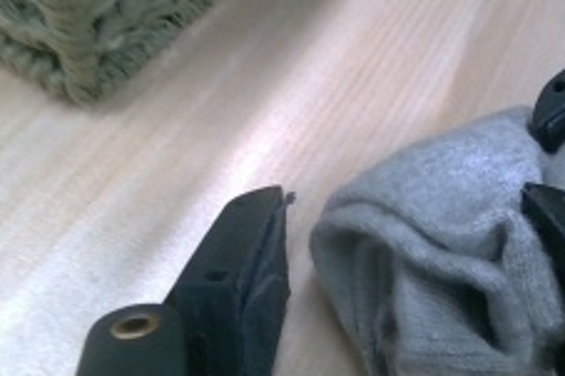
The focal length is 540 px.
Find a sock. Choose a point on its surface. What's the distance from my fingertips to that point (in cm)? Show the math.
Where the fingertips would meet: pixel (400, 225), depth ≈ 11.2 cm
Sock: pixel (434, 270), depth ≈ 8.2 cm
Ahead = object depth - fingertip depth = 8.2 - 11.2 = -3.0 cm
Right of the fingertips ≈ 0.2 cm
Down from the fingertips ≈ 0.5 cm
Total distance = √(ahead² + right² + down²) = √((-3.0)² + 0.2² + 0.5²) = 3.0 cm
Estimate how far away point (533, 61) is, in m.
0.17
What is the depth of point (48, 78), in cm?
10.6
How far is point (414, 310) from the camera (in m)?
0.08
